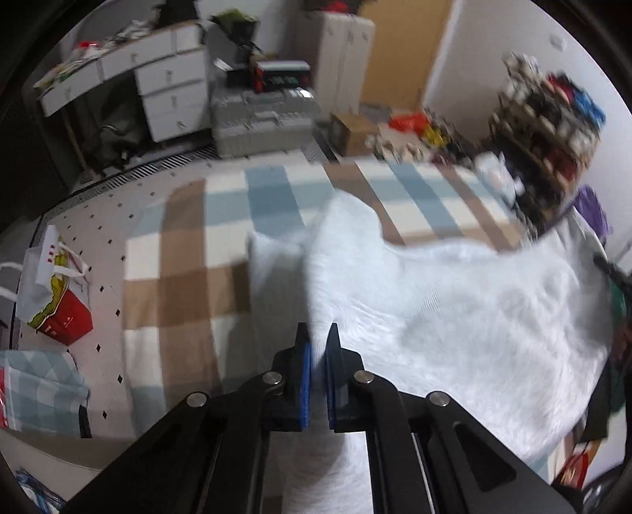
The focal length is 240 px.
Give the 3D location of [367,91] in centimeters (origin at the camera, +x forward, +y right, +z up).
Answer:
(150.6, 38.4, 137.3)

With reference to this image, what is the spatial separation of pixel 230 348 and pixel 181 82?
4.025 feet

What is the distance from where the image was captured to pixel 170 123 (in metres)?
0.912

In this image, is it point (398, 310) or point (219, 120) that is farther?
point (219, 120)

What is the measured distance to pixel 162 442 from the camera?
0.045 m

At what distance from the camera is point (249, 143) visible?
0.945 m

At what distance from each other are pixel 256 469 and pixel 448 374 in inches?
7.26

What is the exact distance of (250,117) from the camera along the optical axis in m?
0.852

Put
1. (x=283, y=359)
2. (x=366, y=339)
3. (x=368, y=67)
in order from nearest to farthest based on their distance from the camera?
(x=283, y=359)
(x=366, y=339)
(x=368, y=67)

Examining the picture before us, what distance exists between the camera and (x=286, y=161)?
41.22 inches

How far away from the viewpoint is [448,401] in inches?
2.50

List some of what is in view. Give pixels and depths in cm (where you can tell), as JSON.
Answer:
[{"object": "checked blanket", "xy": [190, 269]}, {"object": "grey hard case", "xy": [261, 122], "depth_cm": 88.6}, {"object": "white garment", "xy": [454, 308], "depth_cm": 20.8}]

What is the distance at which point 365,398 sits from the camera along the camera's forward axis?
71 mm

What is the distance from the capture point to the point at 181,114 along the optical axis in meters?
0.899

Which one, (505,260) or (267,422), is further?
(505,260)

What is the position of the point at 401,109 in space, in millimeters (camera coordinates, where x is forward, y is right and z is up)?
(1706, 724, 1372)

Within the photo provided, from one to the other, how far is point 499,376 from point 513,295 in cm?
10.6

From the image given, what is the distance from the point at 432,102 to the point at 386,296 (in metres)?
2.163
